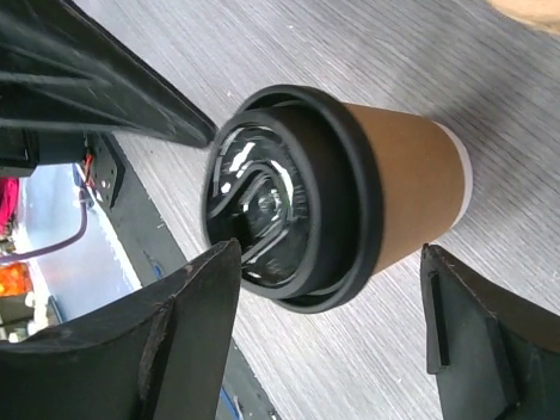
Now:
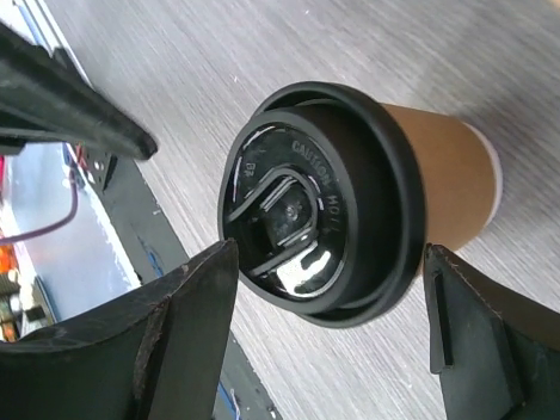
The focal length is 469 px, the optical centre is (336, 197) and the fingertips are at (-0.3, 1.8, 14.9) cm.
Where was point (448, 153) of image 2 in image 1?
[412, 147]
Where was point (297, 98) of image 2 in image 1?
[270, 101]
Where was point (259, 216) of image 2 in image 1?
[239, 212]
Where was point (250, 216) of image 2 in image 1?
[230, 212]
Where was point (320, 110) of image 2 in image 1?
[290, 111]
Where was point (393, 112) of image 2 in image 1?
[354, 110]
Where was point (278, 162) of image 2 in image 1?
[252, 159]
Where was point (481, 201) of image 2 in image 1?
[450, 192]
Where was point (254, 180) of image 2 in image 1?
[232, 177]
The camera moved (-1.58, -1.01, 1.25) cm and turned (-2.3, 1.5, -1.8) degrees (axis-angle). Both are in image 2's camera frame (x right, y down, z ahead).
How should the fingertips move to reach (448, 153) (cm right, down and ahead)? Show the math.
Match in image 1: (412, 147)
Lens distortion: small
Corrected for the turn = (412, 147) rotated by (2.3, -1.5, 1.8) degrees = (402, 130)
Shift in x = 402 - 448 = -46 px
Pixels from centre = 402 - 336 = 66 px
Depth = (focal length * move right - pixels from centre * move ahead) / shift = (469 * (-1.58) - 66 * 1.25) / (-46) = (-741.02 - 82.5) / (-46) = -823.52 / (-46) = 17.9 cm
Right of the camera = (x - centre x) * depth / focal length = (448 - 336) * 17.9 / 469 = 4.3 cm
Down from the camera = (y - centre y) * depth / focal length = (153 - 197) * 17.9 / 469 = -1.7 cm
Offset = (right, down, depth) - fingertips = (4.3, -1.7, 17.9) - (-0.3, 1.8, 14.9) = (4.6, -3.5, 3.0) cm
Is that point where the fingertips would close? no
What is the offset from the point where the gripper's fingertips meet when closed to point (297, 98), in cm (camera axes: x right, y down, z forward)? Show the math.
Match in image 1: (270, 101)
Lens distortion: small
Corrected for the turn = (270, 101) rotated by (2.3, -1.5, 1.8) degrees = (260, 79)
Shift in x = 260 - 297 = -37 px
Pixels from centre = 260 - 336 = -76 px
Depth = (focal length * move right - pixels from centre * move ahead) / shift = (469 * (-1.58) - (-76) * 1.25) / (-37) = (-741.02 - (-95)) / (-37) = -646.02 / (-37) = 17.5 cm
Right of the camera = (x - centre x) * depth / focal length = (297 - 336) * 17.5 / 469 = -1.5 cm
Down from the camera = (y - centre y) * depth / focal length = (98 - 197) * 17.5 / 469 = -3.7 cm
Offset = (right, down, depth) - fingertips = (-1.5, -3.7, 17.5) - (-0.3, 1.8, 14.9) = (-1.2, -5.5, 2.6) cm
Is that point where the fingertips would close? no
